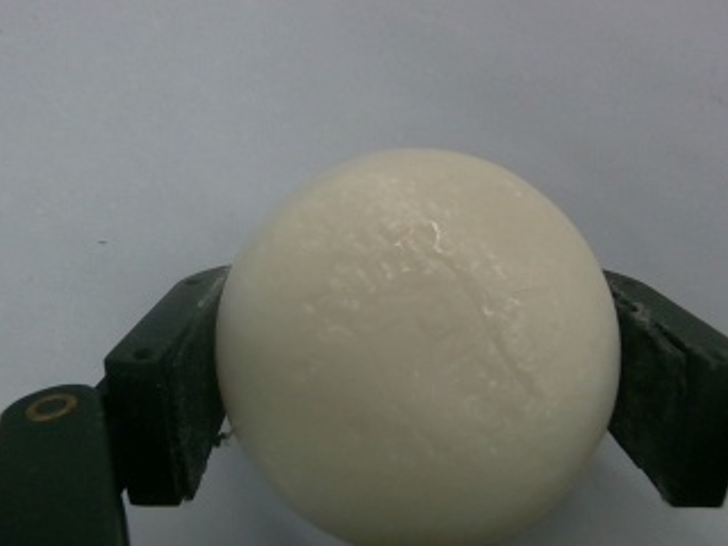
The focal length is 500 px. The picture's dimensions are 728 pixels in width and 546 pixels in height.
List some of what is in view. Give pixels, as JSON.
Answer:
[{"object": "white ball", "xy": [415, 346]}]

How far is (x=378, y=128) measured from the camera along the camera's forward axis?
0.12 meters

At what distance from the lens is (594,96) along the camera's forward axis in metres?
0.12

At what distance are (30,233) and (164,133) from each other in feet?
0.13

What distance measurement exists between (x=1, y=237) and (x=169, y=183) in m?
0.04

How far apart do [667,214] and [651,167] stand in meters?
0.01

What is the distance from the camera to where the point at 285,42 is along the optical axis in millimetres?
122

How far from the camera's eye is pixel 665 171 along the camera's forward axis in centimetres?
11.2

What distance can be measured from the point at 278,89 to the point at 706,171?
10.1cm

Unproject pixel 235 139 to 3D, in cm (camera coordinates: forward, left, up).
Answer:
(11.8, 3.1, 3.2)

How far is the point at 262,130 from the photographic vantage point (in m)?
0.12

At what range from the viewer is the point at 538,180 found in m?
0.11

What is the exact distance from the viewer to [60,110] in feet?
0.40

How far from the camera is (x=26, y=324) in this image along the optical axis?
11.3cm

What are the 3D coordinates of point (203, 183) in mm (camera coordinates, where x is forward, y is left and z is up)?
(117, 38, 21)
